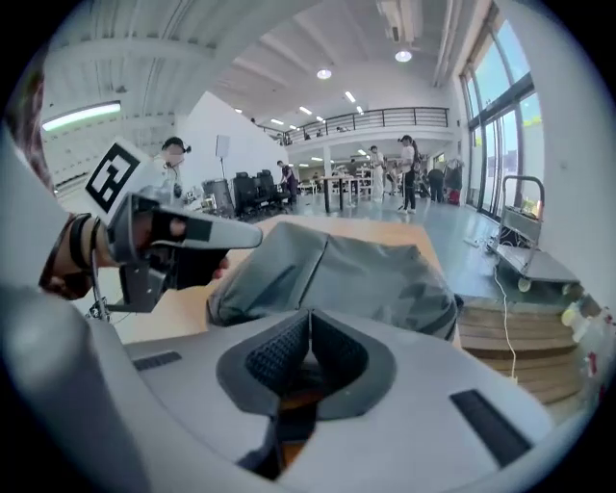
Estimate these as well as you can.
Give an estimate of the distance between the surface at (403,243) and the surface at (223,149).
They're about 328.7 centimetres apart.
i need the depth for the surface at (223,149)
232.5 centimetres.
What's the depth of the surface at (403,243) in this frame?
It's 52.5 centimetres away.
